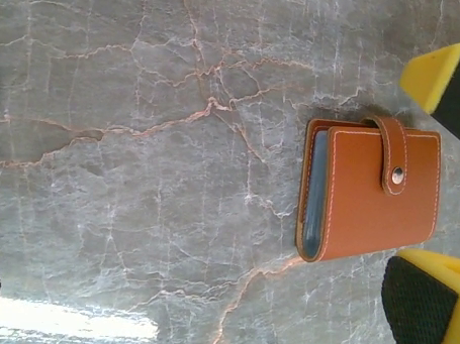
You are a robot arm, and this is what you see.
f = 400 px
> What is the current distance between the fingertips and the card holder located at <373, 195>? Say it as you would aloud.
sixteen centimetres
